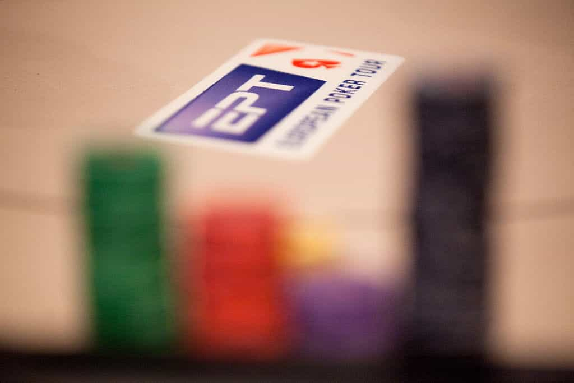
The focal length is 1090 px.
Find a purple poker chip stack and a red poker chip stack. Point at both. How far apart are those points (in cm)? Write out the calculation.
Purple poker chip stack: at (342, 318), depth ≈ 48.7 cm
Red poker chip stack: at (237, 284), depth ≈ 45.0 cm
Offset in the image plane ≈ 4.9 cm
Depth offset = 48.7 - 45.0 = 3.7 cm
Total distance = sqrt(offset in the image plane^2 + depth offset^2) = sqrt(4.9^2 + 3.7^2) = 6.1 cm
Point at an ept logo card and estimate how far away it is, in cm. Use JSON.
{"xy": [273, 98], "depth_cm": 68.3}
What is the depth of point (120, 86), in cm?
71.4
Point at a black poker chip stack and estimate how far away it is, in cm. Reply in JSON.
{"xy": [452, 216], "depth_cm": 46.0}
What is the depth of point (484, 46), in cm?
79.1
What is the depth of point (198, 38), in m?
0.82
